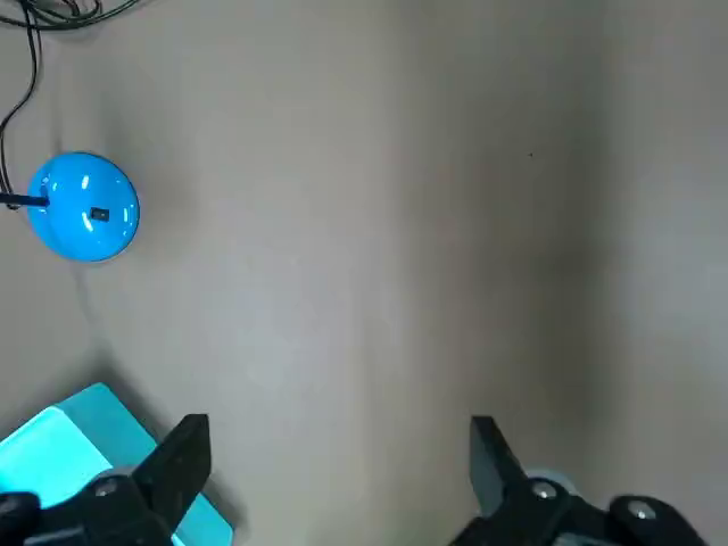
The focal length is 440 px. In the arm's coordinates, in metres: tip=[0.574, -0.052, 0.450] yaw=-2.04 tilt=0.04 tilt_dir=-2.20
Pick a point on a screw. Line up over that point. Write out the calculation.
Screw: at (640, 509)
Where the gripper would land: (351, 272)
Offset right in the picture: about 0.063 m
Offset up in the picture: about 0.014 m (as if seen from straight overhead; perspective puts the point's pixel below the landing spot)
Picture right, in the arm's axes = (cos(yaw), sin(yaw)) = (cos(-2.04), sin(-2.04)) = (-0.452, -0.892)
Picture up, in the arm's axes = (-sin(yaw), cos(yaw)) = (0.892, -0.452)
Move = offset right * picture right + offset up * picture up = 0.063 * (-0.452, -0.892) + 0.014 * (0.892, -0.452) = (-0.016, -0.063) m
New position = tip + move = (0.574, -0.052) + (-0.016, -0.063) = (0.558, -0.115) m
Length of the move = sqrt((-0.016)^2 + (-0.063)^2) = 0.065 m
Lined up before moving (within 0.02 m)? 0.065 >= 0.02, so no
